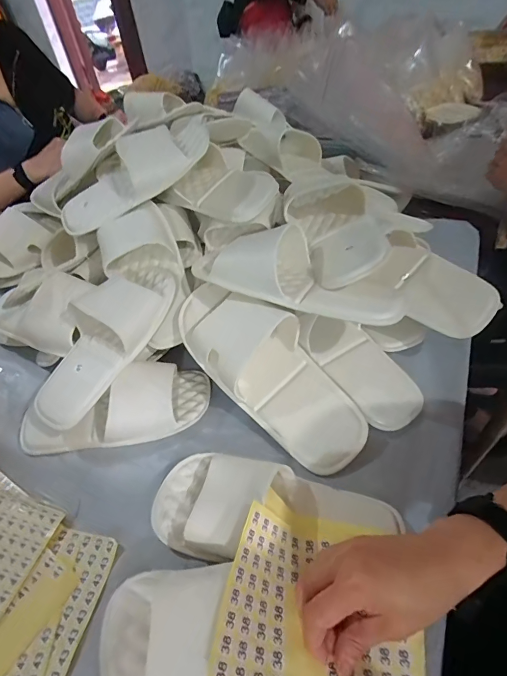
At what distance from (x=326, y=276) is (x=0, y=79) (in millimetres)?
1175

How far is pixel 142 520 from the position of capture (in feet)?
1.282

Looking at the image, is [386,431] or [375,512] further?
[386,431]

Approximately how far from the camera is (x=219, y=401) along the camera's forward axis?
0.476 m

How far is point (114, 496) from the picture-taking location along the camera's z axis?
0.406 metres

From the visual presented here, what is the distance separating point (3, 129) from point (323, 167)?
95.7cm

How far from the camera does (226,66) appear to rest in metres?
1.195

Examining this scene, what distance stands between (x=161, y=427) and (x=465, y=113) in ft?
3.498

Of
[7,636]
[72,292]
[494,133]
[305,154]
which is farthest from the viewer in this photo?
[494,133]

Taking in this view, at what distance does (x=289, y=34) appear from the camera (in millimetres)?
1490

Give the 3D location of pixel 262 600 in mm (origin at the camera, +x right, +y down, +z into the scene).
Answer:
(7, 202, 289)

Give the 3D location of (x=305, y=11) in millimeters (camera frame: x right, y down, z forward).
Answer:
(258, -1613, 1861)

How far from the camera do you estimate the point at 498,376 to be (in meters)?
0.724

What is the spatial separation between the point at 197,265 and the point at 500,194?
624 mm

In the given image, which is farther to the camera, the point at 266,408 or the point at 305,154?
the point at 305,154

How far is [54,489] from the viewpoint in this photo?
0.414m

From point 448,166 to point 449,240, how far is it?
0.261 meters

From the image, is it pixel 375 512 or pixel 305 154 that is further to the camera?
pixel 305 154

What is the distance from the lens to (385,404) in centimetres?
43.1

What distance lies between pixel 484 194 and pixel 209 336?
2.048 feet

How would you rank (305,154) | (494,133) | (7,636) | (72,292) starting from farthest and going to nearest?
(494,133) → (305,154) → (72,292) → (7,636)

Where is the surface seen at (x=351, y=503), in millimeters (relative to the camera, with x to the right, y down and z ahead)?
(96, 162, 370)

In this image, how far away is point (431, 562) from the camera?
0.874 ft
